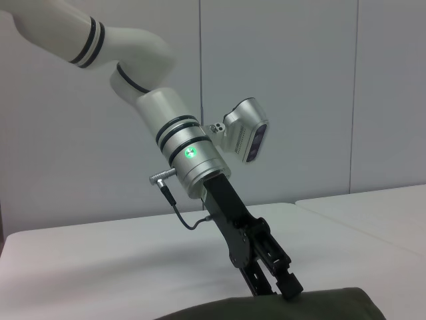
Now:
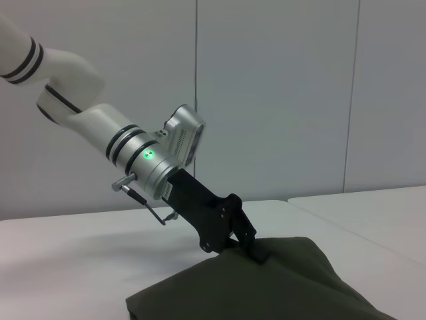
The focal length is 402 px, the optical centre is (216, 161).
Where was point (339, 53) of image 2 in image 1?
[339, 56]
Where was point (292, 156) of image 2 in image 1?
[297, 158]
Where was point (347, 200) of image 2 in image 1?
[353, 200]
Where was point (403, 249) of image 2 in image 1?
[410, 245]
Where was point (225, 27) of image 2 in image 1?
[228, 35]
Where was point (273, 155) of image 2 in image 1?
[279, 158]
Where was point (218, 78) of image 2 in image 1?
[223, 84]
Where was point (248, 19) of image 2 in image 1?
[250, 26]
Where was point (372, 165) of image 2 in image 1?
[376, 165]
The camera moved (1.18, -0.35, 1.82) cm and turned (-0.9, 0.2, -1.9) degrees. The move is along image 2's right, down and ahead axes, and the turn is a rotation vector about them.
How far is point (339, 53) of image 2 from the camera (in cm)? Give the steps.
Match in image 1: (339, 56)
Lens distortion: small
With the camera's turn undone = (339, 56) rotated by (0.9, -0.2, 1.9) degrees = (342, 53)
Shift in x = 342 − 339 = 3 px, too small to triangulate
Depth ≈ 93.4 cm
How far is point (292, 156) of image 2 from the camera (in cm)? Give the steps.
Match in image 1: (297, 158)
Lens distortion: small
With the camera's turn undone = (297, 158) rotated by (0.9, -0.2, 1.9) degrees = (296, 154)
Shift in x = 296 − 292 = 4 px, too small to triangulate
Depth ≈ 94.4 cm
